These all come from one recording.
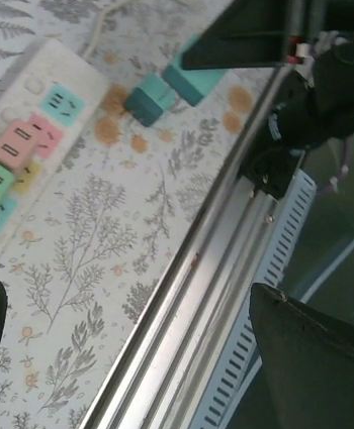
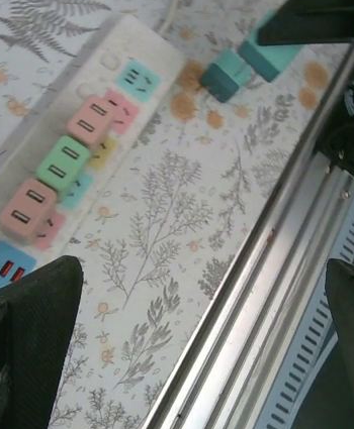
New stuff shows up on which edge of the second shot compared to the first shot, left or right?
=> left
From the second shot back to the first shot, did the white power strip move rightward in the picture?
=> no
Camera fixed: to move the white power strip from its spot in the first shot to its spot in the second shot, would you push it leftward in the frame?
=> no
